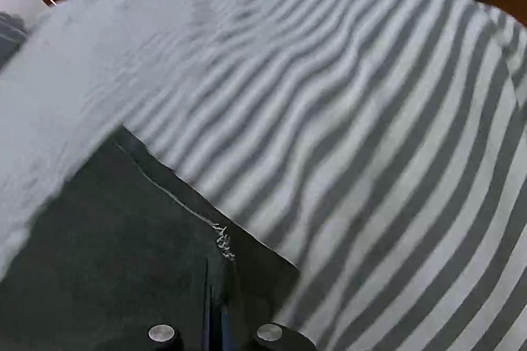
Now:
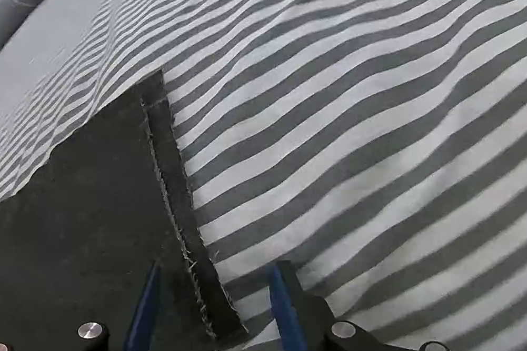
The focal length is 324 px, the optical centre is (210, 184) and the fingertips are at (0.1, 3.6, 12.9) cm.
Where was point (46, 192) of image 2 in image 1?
[32, 268]
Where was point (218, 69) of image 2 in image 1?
[173, 106]
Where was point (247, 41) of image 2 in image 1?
[190, 79]
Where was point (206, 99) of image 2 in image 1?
[173, 127]
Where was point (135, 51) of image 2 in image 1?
[86, 121]
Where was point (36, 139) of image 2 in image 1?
[0, 236]
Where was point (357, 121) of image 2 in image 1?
[305, 107]
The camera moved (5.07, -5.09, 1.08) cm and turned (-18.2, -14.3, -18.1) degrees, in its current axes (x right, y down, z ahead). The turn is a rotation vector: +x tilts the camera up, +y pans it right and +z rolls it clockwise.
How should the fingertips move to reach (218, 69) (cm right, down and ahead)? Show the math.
In image 1: (173, 106)
Lens distortion: small
Without the rotation = (173, 106) rotated by (18.2, 14.3, 18.1) degrees = (303, -13)
Disparity in x = 303 - 218 = 85 px
Pixels from centre = 303 - 210 = 93 px
Depth = (focal length * move right - pixels from centre * move ahead) / disparity = (324 * 5.07 - 93 * 1.08) / 85 = (1642.68 - 100.44) / 85 = 1542.24 / 85 = 18.1 cm
Right of the camera ≈ 0.4 cm
Down from the camera ≈ -6.7 cm
From the fingertips = (right, down, depth) - fingertips = (0.4, -6.7, 18.1) - (0.1, 3.6, 12.9) = (0.3, -10.3, 5.2) cm
Is that point where the fingertips would close? no
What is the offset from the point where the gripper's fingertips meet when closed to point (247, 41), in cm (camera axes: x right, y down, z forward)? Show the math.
In image 1: (190, 79)
Lens distortion: significant, but it mostly cancels in the depth
Without the rotation = (190, 79) rotated by (18.2, 14.3, 18.1) degrees = (335, -44)
Disparity in x = 335 - 247 = 88 px
Pixels from centre = 335 - 210 = 125 px
Depth = (focal length * move right - pixels from centre * move ahead) / disparity = (324 * 5.07 - 125 * 1.08) / 88 = (1642.68 - 135) / 88 = 1507.68 / 88 = 17.1 cm
Right of the camera ≈ 2.1 cm
Down from the camera ≈ -8.1 cm
From the fingertips = (right, down, depth) - fingertips = (2.1, -8.1, 17.1) - (0.1, 3.6, 12.9) = (2.0, -11.7, 4.2) cm
Is that point where the fingertips would close? no
